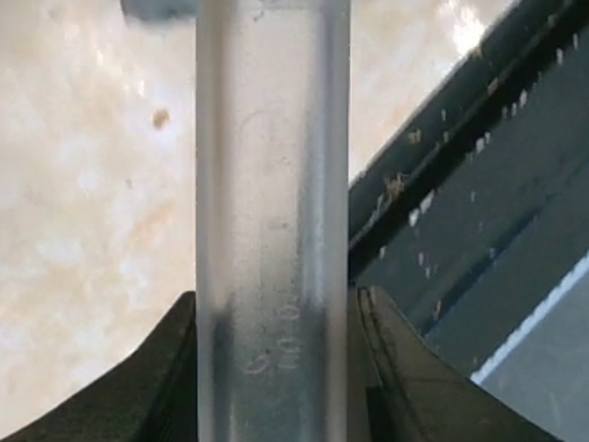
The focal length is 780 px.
Straight-line distance, the spot at pixel (469, 42) to the spot at pixel (139, 419) in mm? No need to be exact.
Answer: approx. 289 mm
Looking from the camera, how much further away is the spot at pixel (254, 53) than the spot at pixel (139, 419) in mm? No need to be exact.
Answer: approx. 32 mm
Pick the farther one: the spot at pixel (503, 342) or the spot at pixel (469, 42).
Answer: the spot at pixel (503, 342)
Distance, the spot at pixel (311, 419) to the spot at pixel (498, 178) in mm? No need to be exact.
Answer: approx. 286 mm
